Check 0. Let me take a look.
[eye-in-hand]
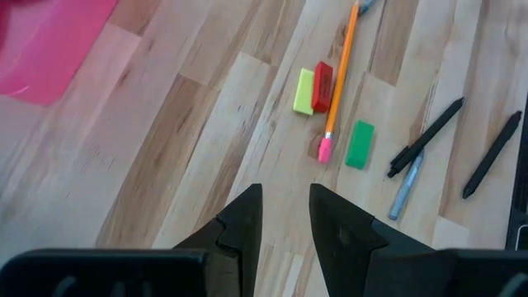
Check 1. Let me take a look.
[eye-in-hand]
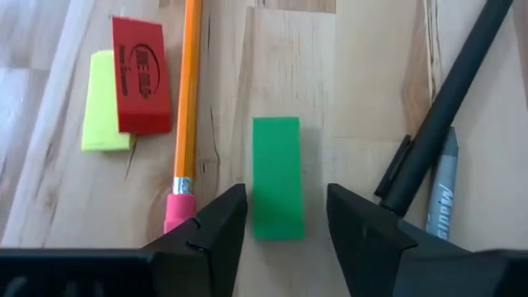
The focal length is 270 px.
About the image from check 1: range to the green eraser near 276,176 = 9.7 cm
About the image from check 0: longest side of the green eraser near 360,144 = 5.2 cm
